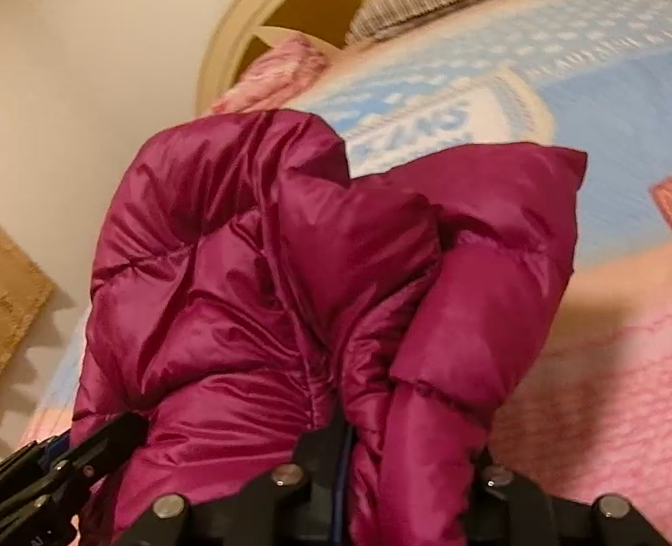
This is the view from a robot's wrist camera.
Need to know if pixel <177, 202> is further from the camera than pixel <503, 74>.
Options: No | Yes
No
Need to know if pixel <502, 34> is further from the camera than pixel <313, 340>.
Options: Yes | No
Yes
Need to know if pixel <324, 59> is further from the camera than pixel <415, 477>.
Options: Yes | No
Yes
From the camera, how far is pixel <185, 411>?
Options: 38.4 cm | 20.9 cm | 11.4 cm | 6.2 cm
11.4 cm
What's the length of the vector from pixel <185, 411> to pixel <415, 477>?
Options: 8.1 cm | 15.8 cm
8.1 cm
